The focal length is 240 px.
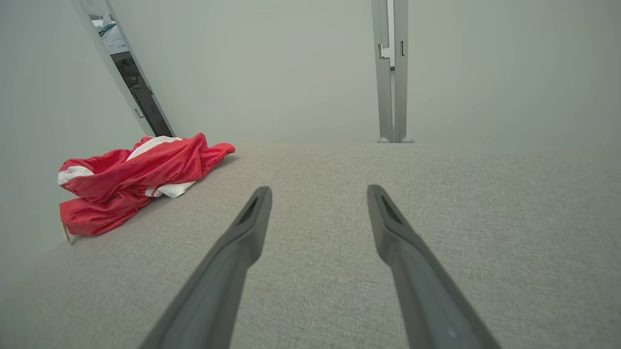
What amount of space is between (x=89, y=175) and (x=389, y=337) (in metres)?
0.44

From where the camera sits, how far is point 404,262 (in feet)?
0.24

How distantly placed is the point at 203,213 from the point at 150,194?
0.13 m

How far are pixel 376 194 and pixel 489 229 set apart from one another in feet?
0.65

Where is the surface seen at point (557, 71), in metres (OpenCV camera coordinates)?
(0.530, -0.220, 0.486)

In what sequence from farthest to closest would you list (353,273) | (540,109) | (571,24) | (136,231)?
(540,109) → (571,24) → (136,231) → (353,273)

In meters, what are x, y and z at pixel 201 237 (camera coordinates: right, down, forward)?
(-0.141, 0.083, 0.307)

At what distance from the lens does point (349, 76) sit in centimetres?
67.5

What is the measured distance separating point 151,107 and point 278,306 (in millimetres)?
1163

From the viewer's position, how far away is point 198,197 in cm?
39.3

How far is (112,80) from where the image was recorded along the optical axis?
75.6 centimetres

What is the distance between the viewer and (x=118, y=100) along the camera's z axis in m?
0.78

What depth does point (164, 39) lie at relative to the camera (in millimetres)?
857

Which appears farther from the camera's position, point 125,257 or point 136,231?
point 136,231

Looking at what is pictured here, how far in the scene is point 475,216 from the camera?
0.791ft

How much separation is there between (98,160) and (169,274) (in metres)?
0.28

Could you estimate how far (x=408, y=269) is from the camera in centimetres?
6.9

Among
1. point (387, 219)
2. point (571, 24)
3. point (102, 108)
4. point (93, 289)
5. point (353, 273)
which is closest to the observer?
point (387, 219)

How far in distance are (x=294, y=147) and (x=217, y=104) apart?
582 mm

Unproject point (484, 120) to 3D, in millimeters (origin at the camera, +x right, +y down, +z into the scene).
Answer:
(442, -134, 596)

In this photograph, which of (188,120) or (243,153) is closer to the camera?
(243,153)

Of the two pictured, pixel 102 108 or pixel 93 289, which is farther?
pixel 102 108

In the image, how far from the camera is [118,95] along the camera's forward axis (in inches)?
30.50
